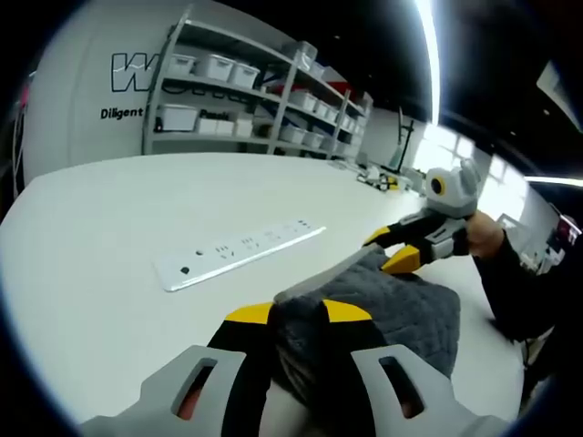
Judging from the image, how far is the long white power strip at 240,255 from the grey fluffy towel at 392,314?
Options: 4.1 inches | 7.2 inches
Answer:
7.2 inches
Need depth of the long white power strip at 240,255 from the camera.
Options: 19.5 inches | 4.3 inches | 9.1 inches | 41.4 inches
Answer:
9.1 inches
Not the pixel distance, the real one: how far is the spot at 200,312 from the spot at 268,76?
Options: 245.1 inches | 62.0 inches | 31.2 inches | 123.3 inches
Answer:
123.3 inches
